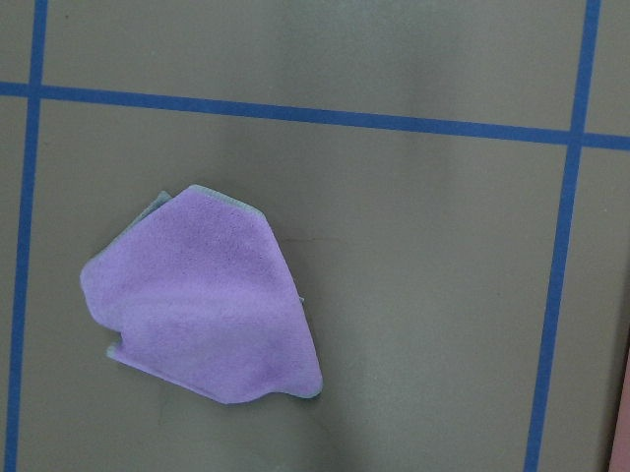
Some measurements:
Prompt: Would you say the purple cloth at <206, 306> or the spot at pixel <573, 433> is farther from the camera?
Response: spot at pixel <573, 433>

